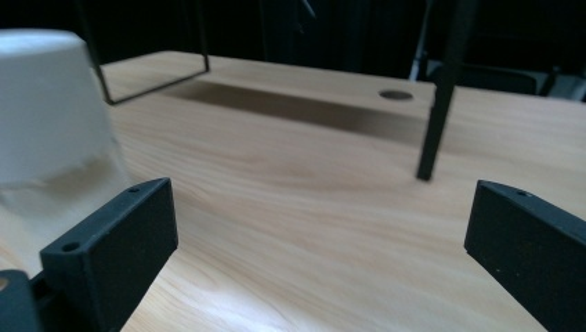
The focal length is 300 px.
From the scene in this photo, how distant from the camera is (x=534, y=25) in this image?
0.93 m

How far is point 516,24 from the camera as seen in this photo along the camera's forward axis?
36.75 inches

